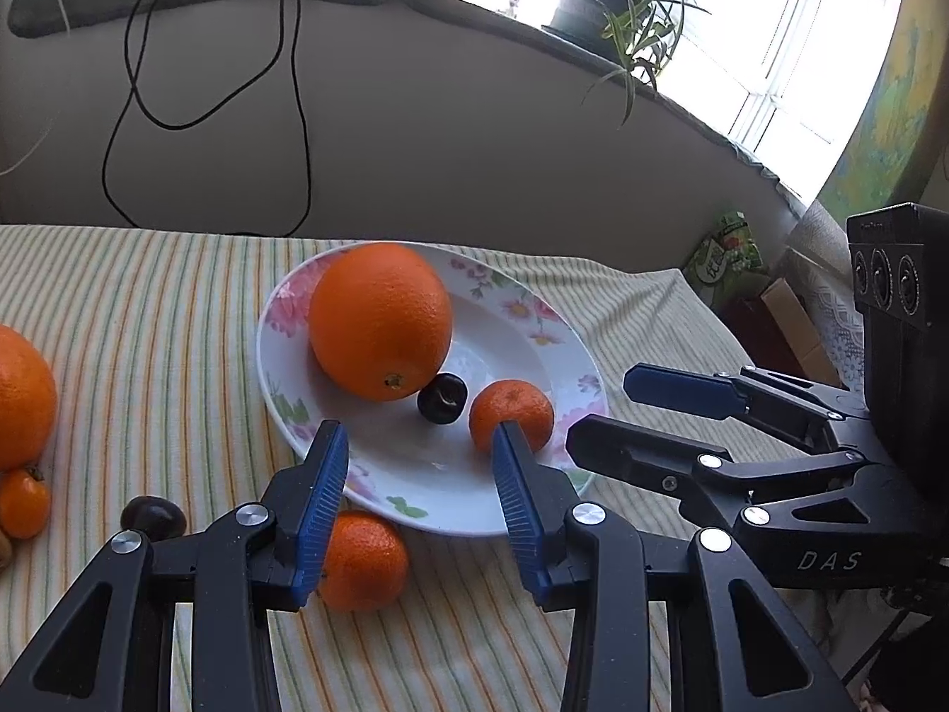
The width across the large orange near (379,320) works out to six centimetres.
The large orange near (379,320) appears at a camera distance of seventeen centimetres.
In this image, the depth of the striped cloth is roughly twenty centimetres.
